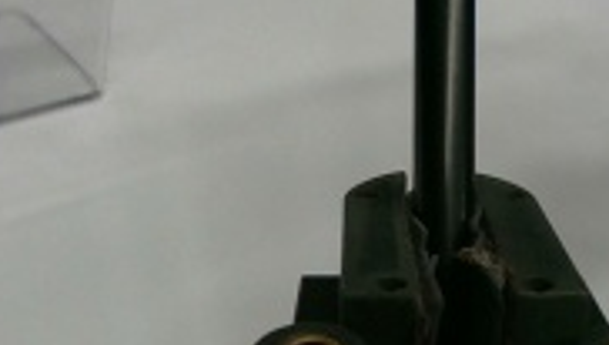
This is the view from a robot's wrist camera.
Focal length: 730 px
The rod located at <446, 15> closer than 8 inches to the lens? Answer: Yes.
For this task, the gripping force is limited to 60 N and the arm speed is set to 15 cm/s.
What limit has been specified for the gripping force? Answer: The gripping force is limited to 60 N.
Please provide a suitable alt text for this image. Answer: A dark, upright cylindrical object stands at the jaws of a black gripper above a pale surface.
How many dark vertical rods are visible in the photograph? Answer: There is one dark vertical rod visible.
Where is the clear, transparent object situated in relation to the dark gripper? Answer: To its upper left
